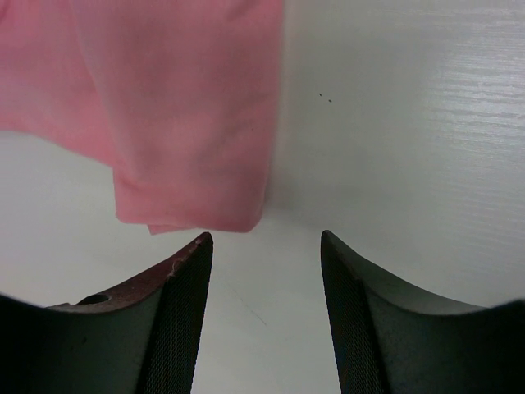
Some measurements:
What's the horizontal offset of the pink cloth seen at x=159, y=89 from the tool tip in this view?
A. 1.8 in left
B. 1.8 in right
A.
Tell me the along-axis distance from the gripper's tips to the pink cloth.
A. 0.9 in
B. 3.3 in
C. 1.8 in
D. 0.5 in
C.
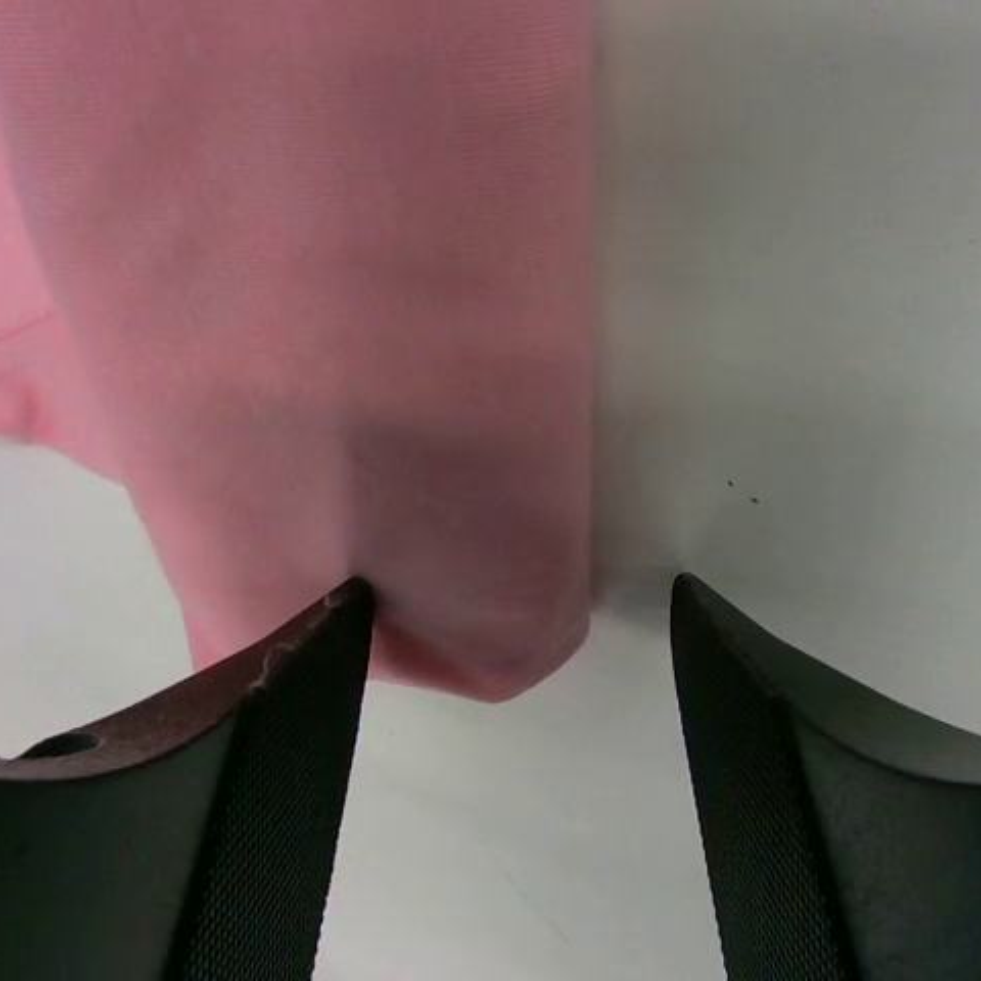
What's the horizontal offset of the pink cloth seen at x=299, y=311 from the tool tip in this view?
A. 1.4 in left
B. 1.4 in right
A.
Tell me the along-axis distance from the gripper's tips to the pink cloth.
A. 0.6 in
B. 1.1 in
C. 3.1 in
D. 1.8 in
B.
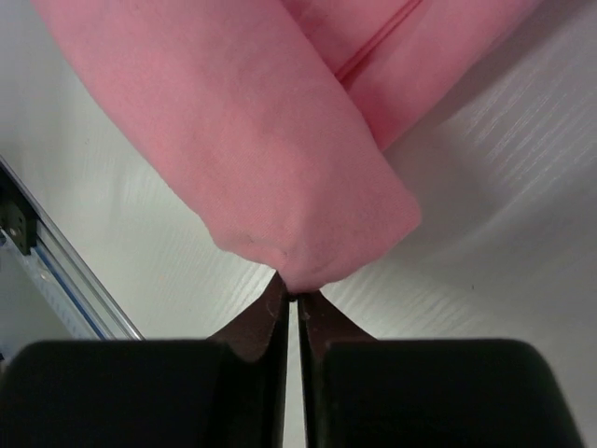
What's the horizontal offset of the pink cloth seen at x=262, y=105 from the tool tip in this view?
0.3 in left.
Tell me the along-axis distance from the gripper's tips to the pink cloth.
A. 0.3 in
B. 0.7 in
B.
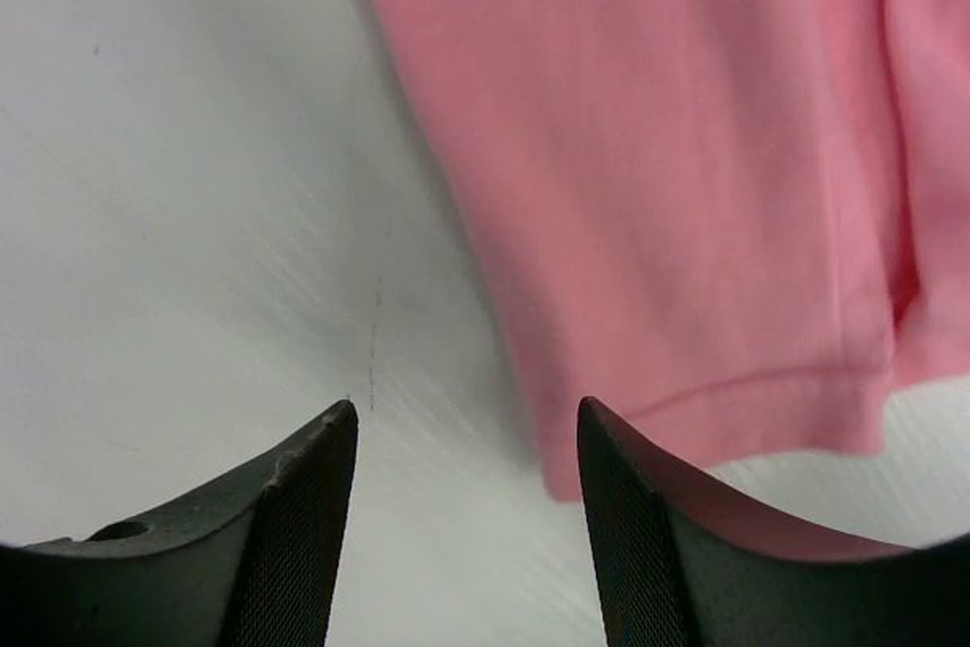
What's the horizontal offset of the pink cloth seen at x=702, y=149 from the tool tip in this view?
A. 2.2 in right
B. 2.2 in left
A.
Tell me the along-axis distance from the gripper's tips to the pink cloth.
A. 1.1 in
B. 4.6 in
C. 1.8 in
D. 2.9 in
C.
